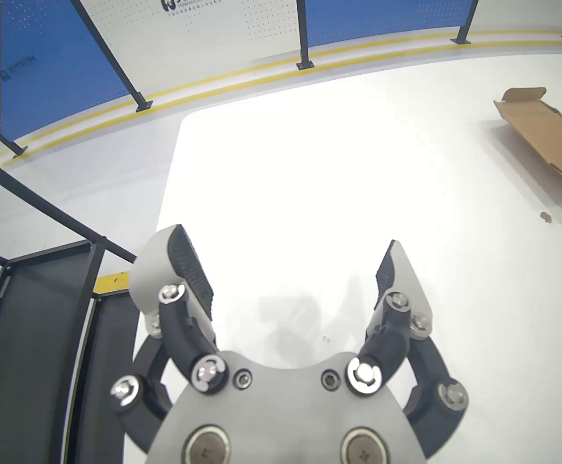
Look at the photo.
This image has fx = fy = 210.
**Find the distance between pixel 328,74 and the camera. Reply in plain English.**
It's roughly 1447mm from the lens.

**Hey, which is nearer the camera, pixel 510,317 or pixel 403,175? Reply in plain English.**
That's pixel 510,317.

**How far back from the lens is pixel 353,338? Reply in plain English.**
Roughly 150mm.

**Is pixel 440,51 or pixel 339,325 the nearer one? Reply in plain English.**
Pixel 339,325 sits closer.

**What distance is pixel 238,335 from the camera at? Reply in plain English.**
I'd say 159mm.

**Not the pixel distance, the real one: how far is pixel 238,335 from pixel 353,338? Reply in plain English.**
The distance is about 86mm.

